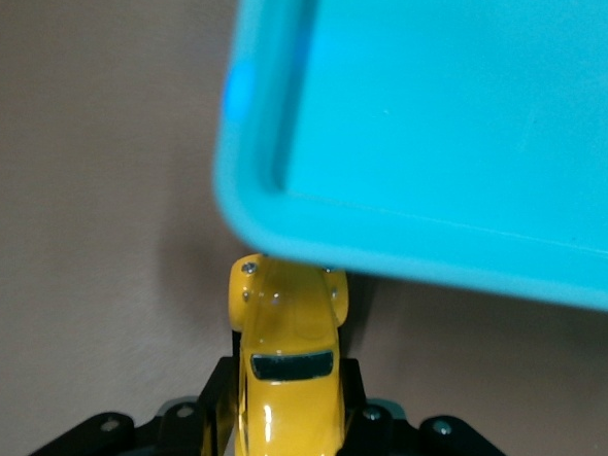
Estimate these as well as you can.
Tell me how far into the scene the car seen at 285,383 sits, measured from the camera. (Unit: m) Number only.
0.138
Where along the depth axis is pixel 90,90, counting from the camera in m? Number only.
0.167
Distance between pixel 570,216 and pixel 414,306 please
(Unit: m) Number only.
0.091
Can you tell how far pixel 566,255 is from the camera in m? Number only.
0.196
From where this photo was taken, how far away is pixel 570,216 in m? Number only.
0.195
